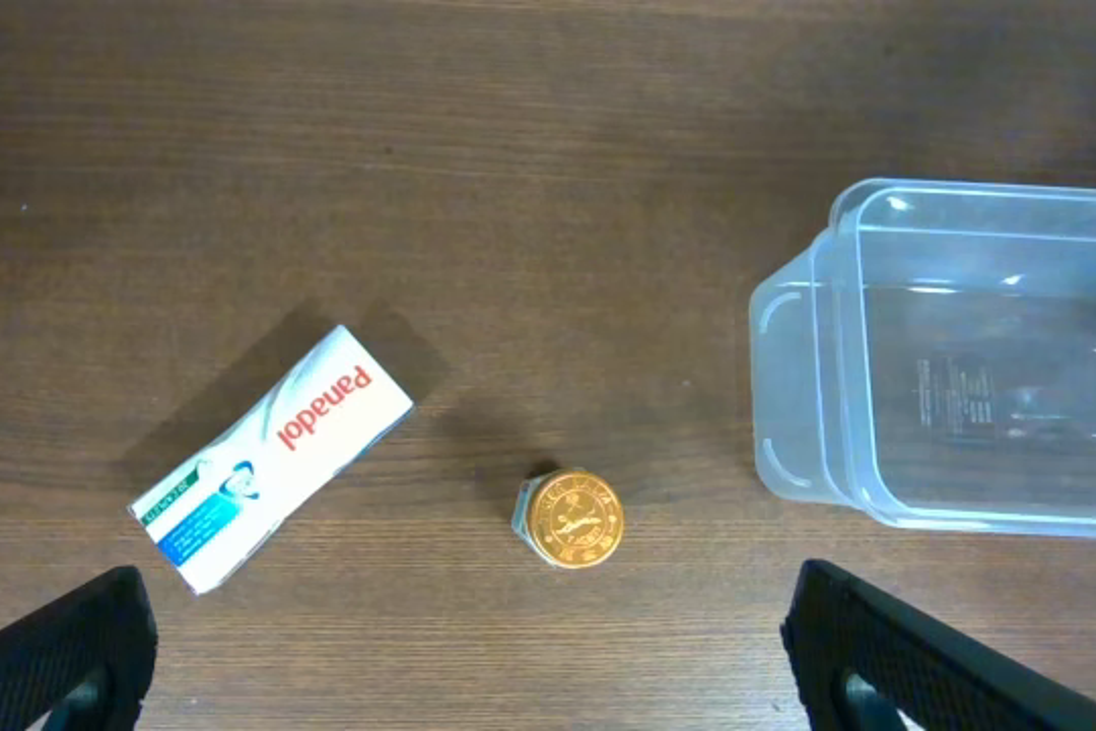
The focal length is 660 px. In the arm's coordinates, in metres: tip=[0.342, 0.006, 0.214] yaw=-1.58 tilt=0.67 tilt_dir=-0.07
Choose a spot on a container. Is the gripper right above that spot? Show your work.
Container: at (936, 323)
Spot straight below the gripper: (449, 537)
Gap right in the image ≈ 0.258 m
Gap up in the image ≈ 0.112 m
Image right, in the arm's axes = (cos(yaw), sin(yaw)) = (cos(-1.58), sin(-1.58)) = (-0.009, -1.000)
Image up, in the arm's axes = (-sin(yaw), cos(yaw)) = (1.000, -0.009)
Move = gap right * image right + gap up * image up = 0.258 * (-0.009, -1.000) + 0.112 * (1.000, -0.009) = (0.110, -0.259) m
New position = tip + move = (0.342, 0.006) + (0.110, -0.259) = (0.452, -0.253) m
Length of the move = sqrt(0.110^2 + (-0.259)^2) = 0.281 m
Lined up (within 0.02 m)? 0.281 >= 0.02, so no
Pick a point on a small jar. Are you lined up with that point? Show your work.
Small jar: at (567, 520)
Spot straight below the gripper: (449, 537)
Gap right in the image ≈ 0.047 m
Gap up in the image ≈ 0.009 m
Image right, in the arm's axes = (cos(yaw), sin(yaw)) = (cos(-1.58), sin(-1.58)) = (-0.009, -1.000)
Image up, in the arm's axes = (-sin(yaw), cos(yaw)) = (1.000, -0.009)
Move = gap right * image right + gap up * image up = 0.047 * (-0.009, -1.000) + 0.009 * (1.000, -0.009) = (0.009, -0.047) m
New position = tip + move = (0.342, 0.006) + (0.009, -0.047) = (0.351, -0.041) m
Length of the move = sqrt(0.009^2 + (-0.047)^2) = 0.048 m
Lined up (within 0.02 m)? 0.048 >= 0.02, so no
